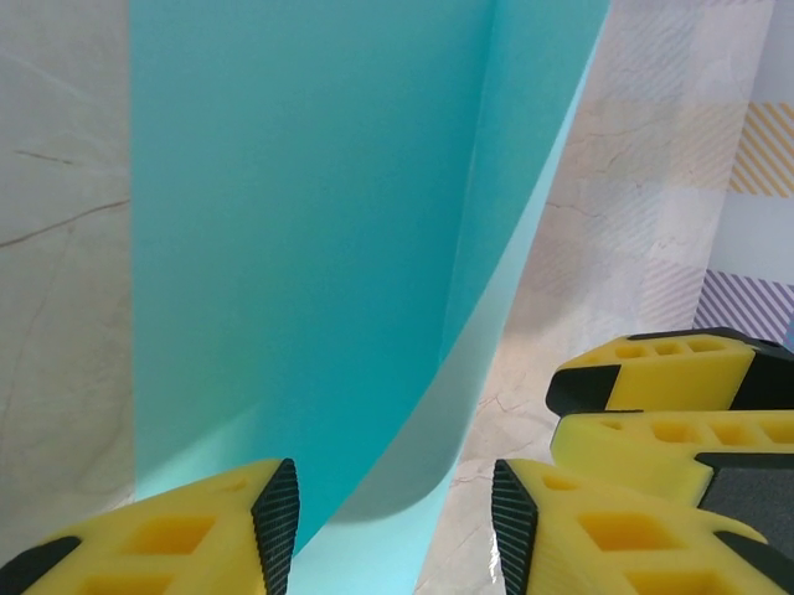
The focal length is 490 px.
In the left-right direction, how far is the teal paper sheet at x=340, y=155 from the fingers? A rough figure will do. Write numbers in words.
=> Twelve millimetres to the left.
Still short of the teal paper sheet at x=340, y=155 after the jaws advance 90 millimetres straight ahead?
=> No.
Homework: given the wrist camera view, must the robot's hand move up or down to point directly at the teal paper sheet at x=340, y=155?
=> Up.
